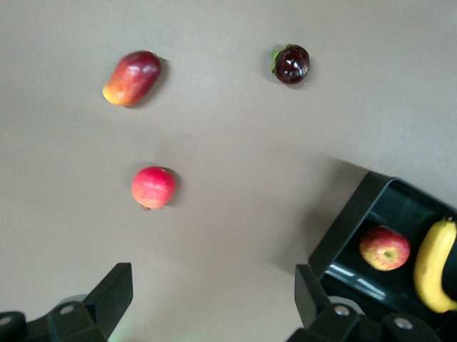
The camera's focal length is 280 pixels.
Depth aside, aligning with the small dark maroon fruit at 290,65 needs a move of 10.6 cm right and 21.0 cm up.
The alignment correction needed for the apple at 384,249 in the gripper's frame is 27.3 cm right and 9.3 cm down.
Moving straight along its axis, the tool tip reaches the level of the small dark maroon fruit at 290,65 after 29.5 cm.
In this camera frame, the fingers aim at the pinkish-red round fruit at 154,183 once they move up.
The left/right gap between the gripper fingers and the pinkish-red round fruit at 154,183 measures 12.8 cm left.
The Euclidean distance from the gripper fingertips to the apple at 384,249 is 41.5 cm.
